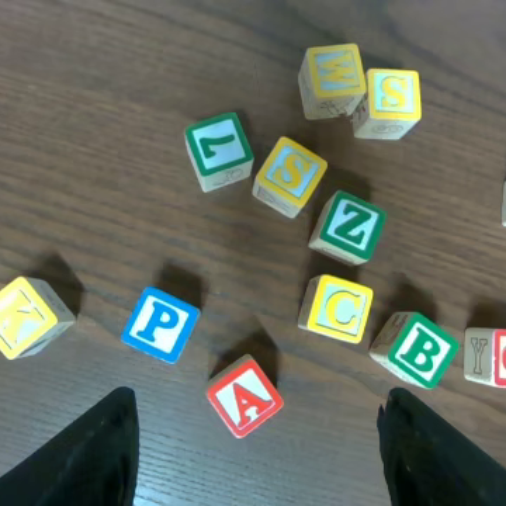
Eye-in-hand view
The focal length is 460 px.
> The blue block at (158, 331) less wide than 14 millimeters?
nope
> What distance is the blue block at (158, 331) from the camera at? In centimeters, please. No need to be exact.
23
